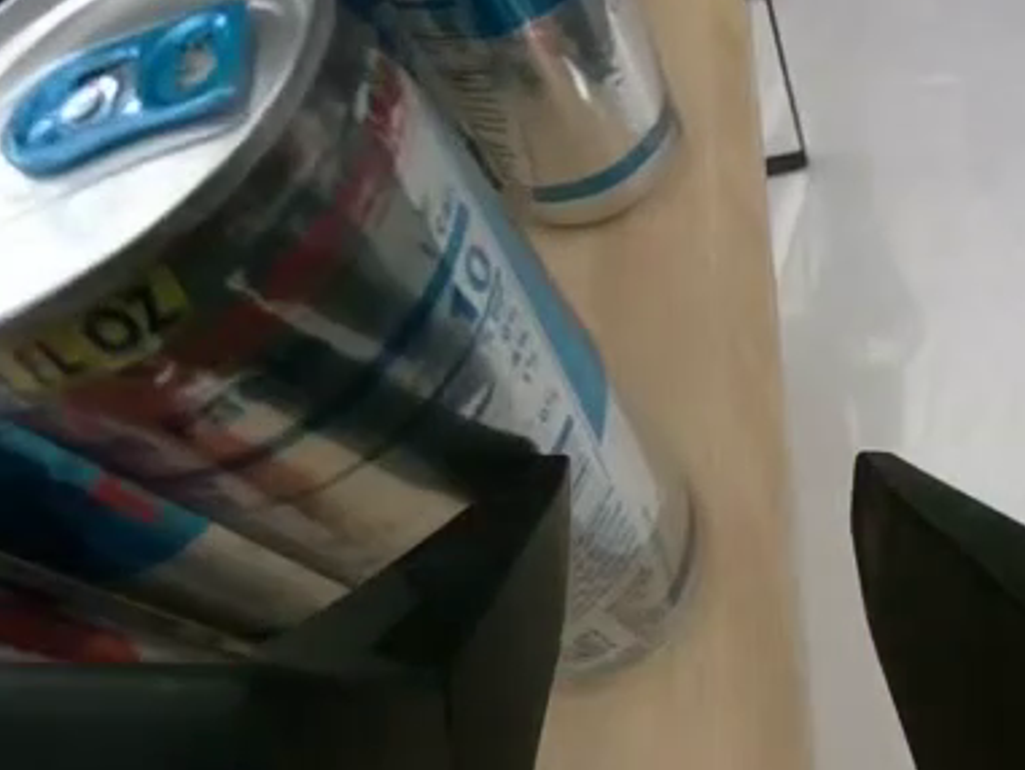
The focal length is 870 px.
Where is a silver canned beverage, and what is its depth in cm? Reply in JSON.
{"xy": [219, 273], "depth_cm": 6.9}
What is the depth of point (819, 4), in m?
0.469
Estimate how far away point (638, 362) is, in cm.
20.8
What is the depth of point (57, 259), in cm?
6.6
